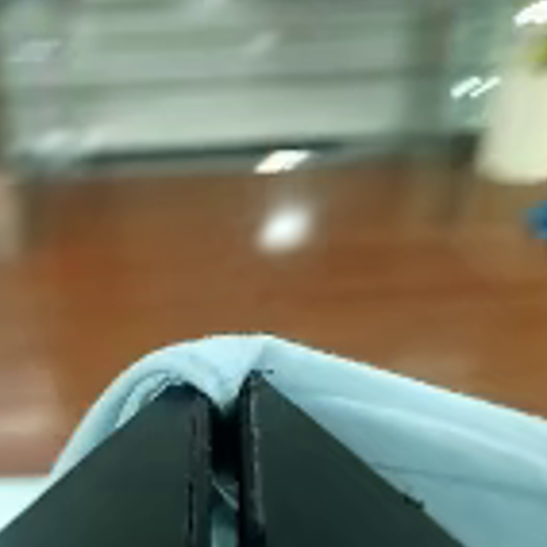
range to the spot at <167, 48>: 207 cm
estimated depth of the spot at <286, 136>: 226 cm
Euclidean the spot at <148, 1>–the spot at <167, 48>: 12 cm
straight-line distance the spot at <221, 132> to the spot at <271, 136>: 12 cm
dist the spot at <225, 1> to the spot at <286, 136>: 37 cm
the spot at <152, 148> depth from viewpoint: 219 cm
camera range to the spot at <225, 1>: 205 cm
